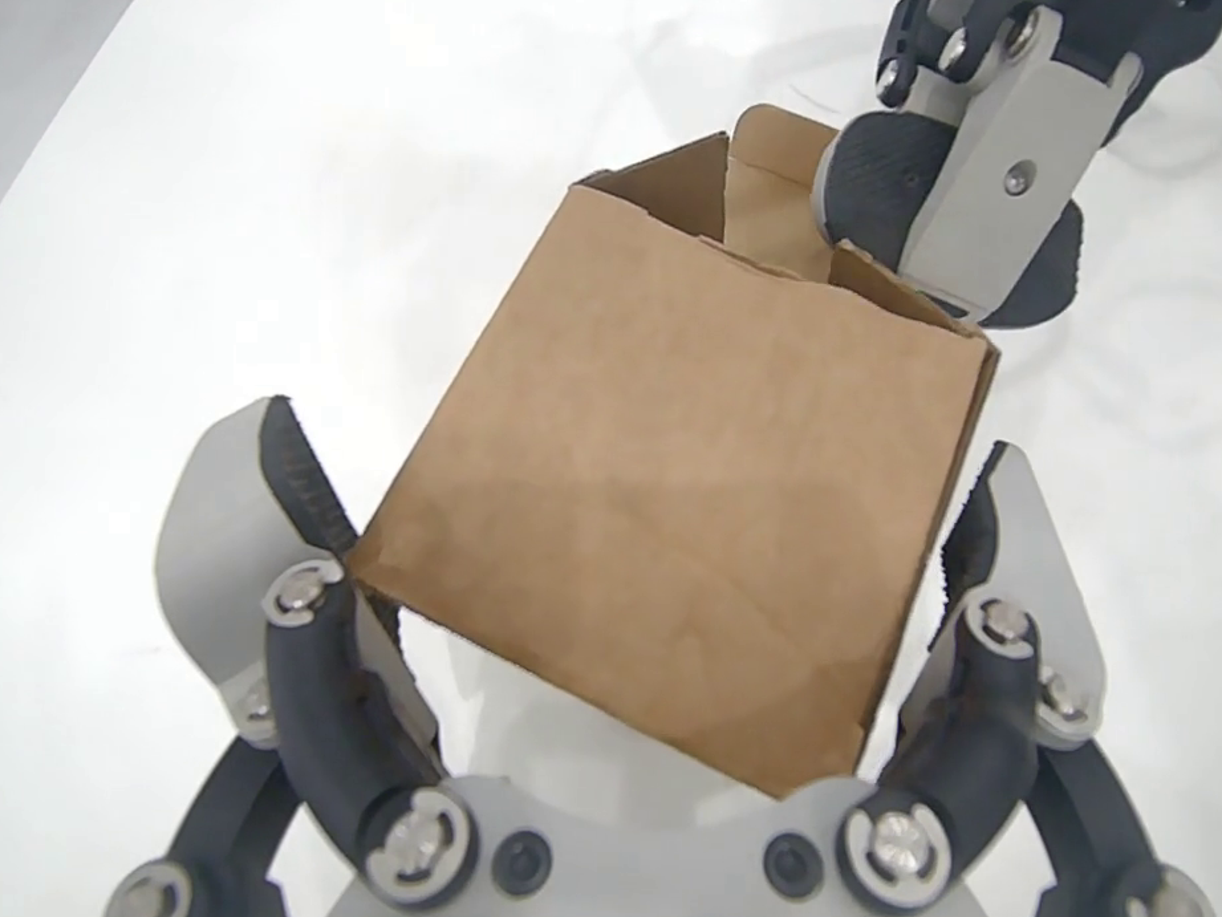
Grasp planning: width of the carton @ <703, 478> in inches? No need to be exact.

around 3 in

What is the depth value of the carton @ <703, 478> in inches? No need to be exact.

around 4 in

